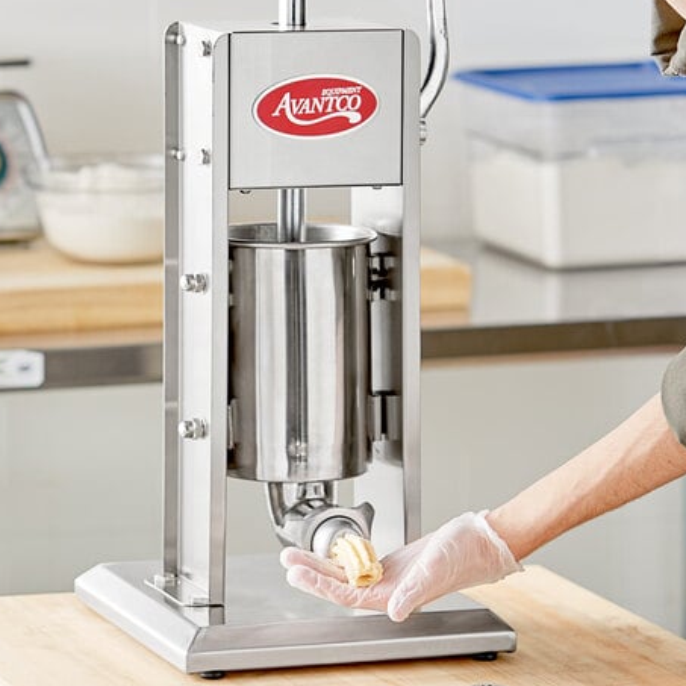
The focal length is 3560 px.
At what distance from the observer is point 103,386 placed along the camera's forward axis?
527 centimetres

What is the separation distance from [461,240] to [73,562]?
34.0 inches

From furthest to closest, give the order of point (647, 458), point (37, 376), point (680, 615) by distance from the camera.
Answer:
point (680, 615) → point (37, 376) → point (647, 458)

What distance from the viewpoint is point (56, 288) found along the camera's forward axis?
16.4 ft

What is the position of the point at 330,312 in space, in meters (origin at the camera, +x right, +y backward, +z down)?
(-0.01, -2.89, -0.02)

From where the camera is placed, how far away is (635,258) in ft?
18.8

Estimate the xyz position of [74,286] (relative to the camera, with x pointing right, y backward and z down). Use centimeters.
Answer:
(-38, -503, -8)

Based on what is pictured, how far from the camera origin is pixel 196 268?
292 centimetres

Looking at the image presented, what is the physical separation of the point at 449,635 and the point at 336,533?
12 cm

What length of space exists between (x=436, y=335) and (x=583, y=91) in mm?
670

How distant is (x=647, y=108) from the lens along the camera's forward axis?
5654 millimetres

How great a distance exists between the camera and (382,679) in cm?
281

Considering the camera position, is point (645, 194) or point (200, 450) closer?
point (200, 450)

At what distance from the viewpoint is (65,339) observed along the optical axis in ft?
16.3

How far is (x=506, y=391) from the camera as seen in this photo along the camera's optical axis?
617cm

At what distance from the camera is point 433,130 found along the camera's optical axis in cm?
589

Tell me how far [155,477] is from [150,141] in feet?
1.98

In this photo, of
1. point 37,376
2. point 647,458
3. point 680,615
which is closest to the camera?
point 647,458

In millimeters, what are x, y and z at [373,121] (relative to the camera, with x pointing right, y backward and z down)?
(24, -2859, -178)

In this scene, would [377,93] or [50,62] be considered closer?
[377,93]

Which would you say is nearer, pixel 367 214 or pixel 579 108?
pixel 367 214

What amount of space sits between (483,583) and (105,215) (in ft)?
7.71

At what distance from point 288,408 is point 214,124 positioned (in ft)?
0.80
